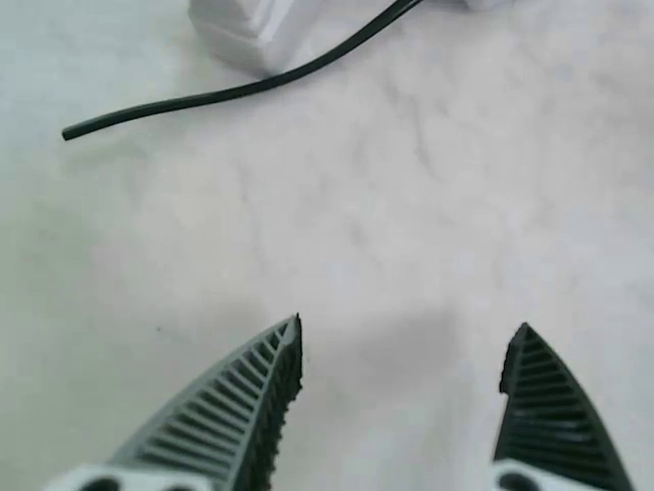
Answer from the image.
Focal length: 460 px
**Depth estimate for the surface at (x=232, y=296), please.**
It's about 5.7 inches away.

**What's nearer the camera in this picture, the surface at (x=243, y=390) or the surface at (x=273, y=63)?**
The surface at (x=243, y=390) is closer.

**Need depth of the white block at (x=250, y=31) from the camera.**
5.3 inches.

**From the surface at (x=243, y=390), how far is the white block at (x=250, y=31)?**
Straight line: 4.0 inches.

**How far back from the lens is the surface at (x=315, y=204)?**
Maybe 5.8 inches.

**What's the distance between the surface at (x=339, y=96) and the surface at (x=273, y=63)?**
~0.9 inches

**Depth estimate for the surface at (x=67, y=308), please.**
Somewhere near 5.9 inches.

